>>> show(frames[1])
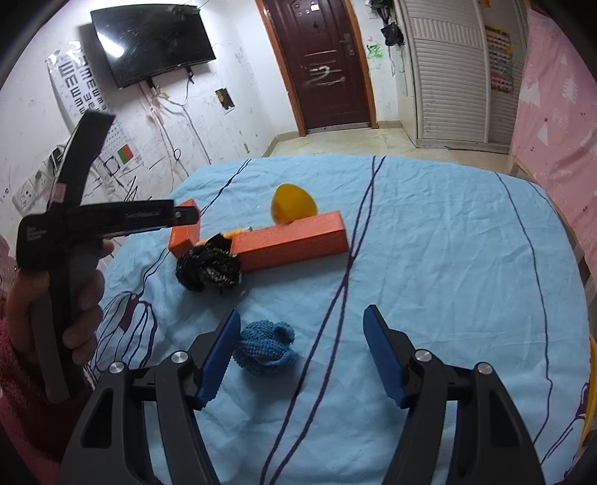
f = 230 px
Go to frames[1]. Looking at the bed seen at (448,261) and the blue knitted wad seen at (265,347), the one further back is the bed.
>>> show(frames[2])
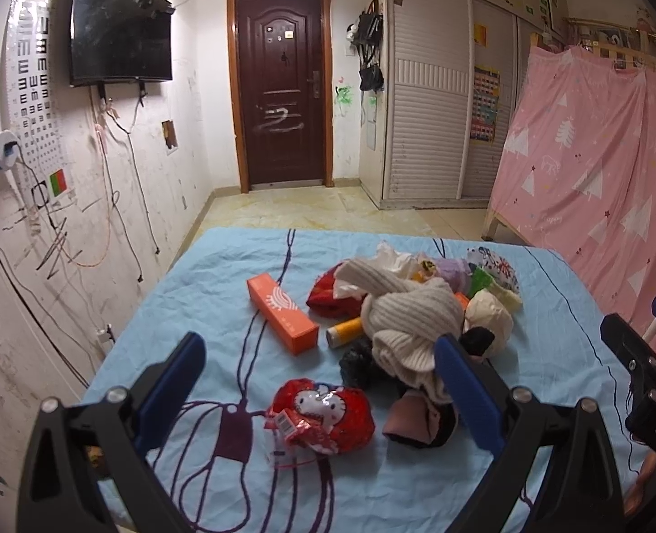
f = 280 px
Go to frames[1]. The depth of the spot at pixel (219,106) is one hundred thirty-nine centimetres.
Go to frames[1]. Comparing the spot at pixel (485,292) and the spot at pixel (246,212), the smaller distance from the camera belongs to the spot at pixel (485,292).
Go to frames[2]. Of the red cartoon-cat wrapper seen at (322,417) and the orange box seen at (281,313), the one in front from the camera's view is the red cartoon-cat wrapper.
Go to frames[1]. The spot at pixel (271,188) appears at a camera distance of twenty-seven centimetres.
